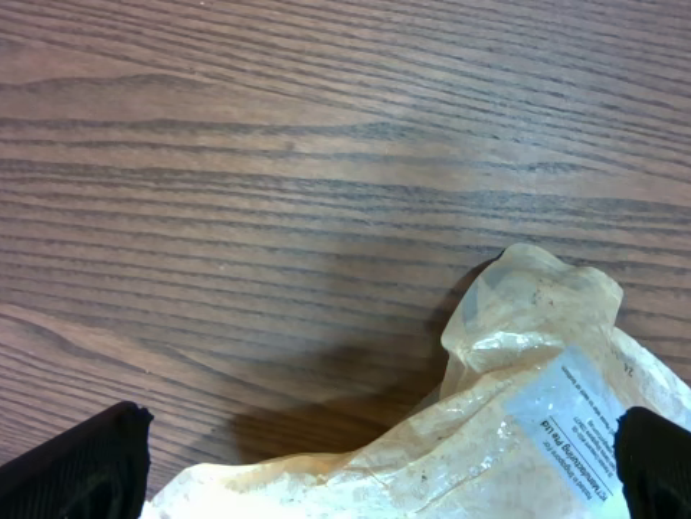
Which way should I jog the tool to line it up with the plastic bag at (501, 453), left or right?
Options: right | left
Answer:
right
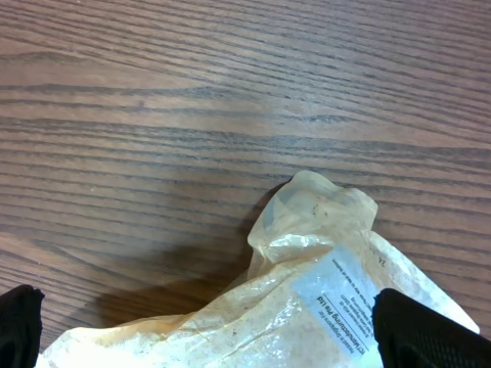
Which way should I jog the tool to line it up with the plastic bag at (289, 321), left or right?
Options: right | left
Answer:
right
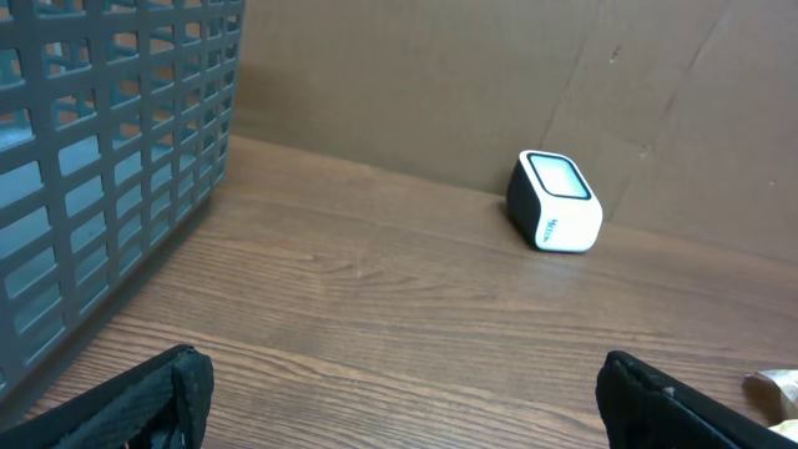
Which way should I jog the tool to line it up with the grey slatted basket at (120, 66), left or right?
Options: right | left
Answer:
left
